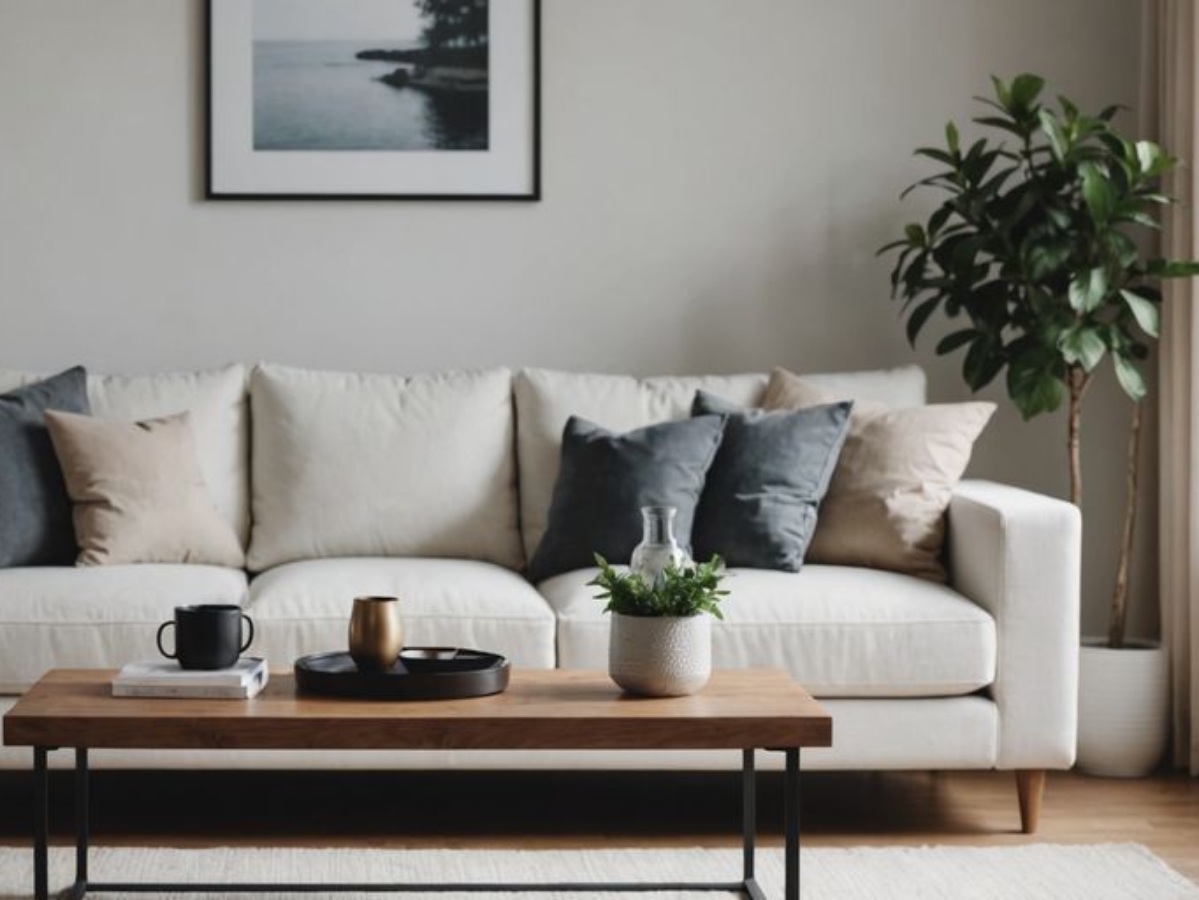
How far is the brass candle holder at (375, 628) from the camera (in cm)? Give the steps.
Edge pixels: (375, 595), (375, 671)
Actual span ≈ 11.7 cm
Span in pixels = 671 − 595 = 76 px
Focal length ≈ 1690 px
Depth = focal length × actual span / span in pixels = 1690 × 11.7 / 76 = 260.2 cm
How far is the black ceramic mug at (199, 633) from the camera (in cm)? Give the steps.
Edge pixels: (155, 636), (254, 636)
Actual span ≈ 15.4 cm
Span in pixels = 254 − 155 = 99 px
Depth = focal length × actual span / span in pixels = 1690 × 15.4 / 99 = 262.9 cm
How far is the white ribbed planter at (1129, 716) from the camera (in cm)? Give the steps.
Edge pixels: (1130, 639), (1126, 778)
Actual span ≈ 31.7 cm
Span in pixels = √((1130 − 1126)² + (778 − 639)²) = 139 px
Depth = focal length × actual span / span in pixels = 1690 × 31.7 / 139 = 385.4 cm
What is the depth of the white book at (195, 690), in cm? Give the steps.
Edge pixels: (110, 690), (260, 692)
Actual span ≈ 22.5 cm
Span in pixels = √((260 − 110)² + (692 − 690)²) = 150 px
Depth = focal length × actual span / span in pixels = 1690 × 22.5 / 150 = 253.5 cm
